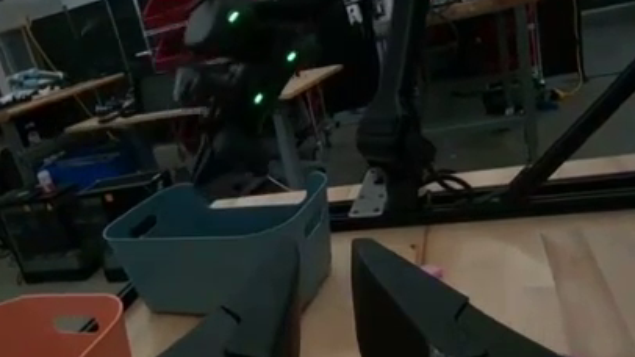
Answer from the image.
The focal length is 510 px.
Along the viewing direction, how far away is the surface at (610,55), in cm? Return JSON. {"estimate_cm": 399.3}
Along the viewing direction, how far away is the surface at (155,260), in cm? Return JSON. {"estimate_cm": 59.8}
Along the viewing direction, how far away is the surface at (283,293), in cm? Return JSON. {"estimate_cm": 7.8}
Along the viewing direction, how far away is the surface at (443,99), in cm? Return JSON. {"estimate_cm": 340.9}
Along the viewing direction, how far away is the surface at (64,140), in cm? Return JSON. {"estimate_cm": 333.3}
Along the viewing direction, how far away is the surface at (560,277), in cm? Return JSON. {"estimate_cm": 55.0}
